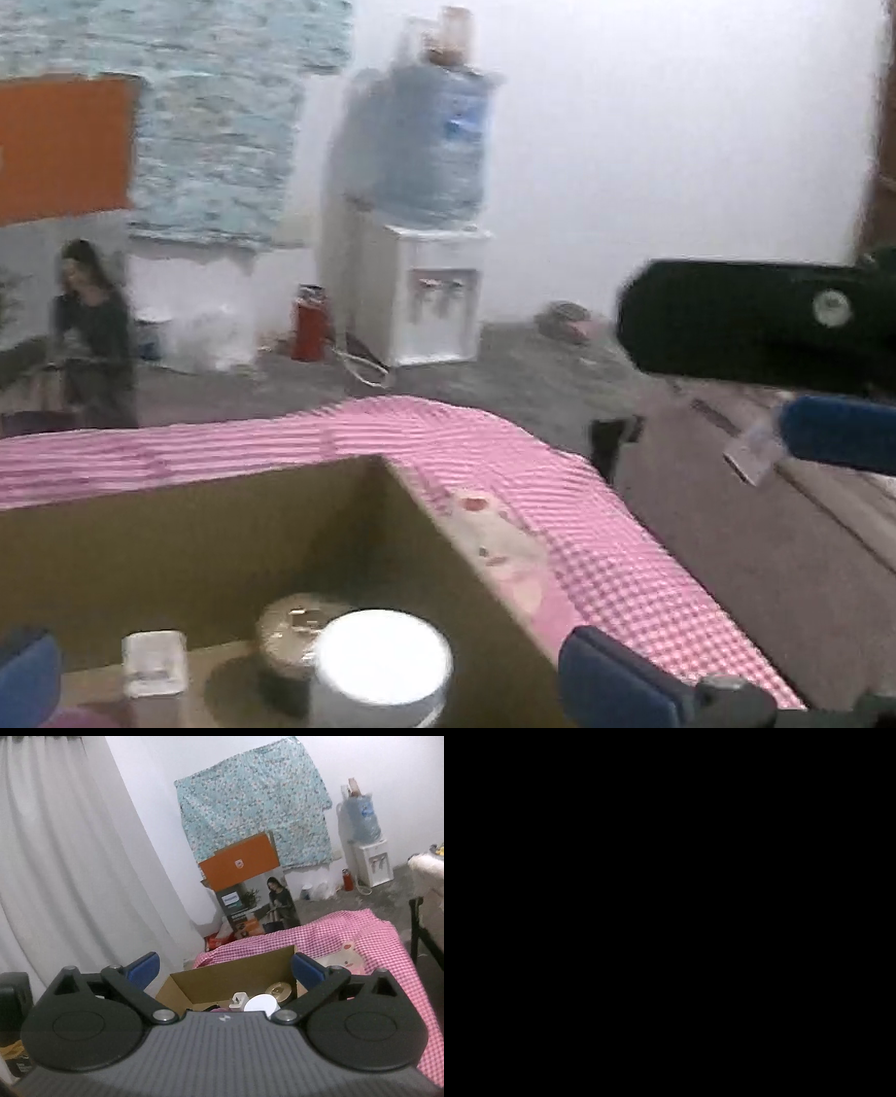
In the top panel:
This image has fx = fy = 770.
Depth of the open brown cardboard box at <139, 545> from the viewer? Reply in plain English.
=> 0.35 meters from the camera.
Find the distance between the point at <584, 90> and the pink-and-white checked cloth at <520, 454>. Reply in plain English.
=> Just about 1.61 meters.
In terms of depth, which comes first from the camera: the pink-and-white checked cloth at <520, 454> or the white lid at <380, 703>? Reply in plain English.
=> That's the white lid.
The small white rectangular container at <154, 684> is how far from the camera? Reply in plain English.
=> That's 0.30 meters.
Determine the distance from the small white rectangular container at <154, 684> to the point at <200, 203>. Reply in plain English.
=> Best guess: 1.55 meters.
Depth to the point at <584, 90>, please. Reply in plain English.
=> The camera is 1.99 meters from the point at <584, 90>.
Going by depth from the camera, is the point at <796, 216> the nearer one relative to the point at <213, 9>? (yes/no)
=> no
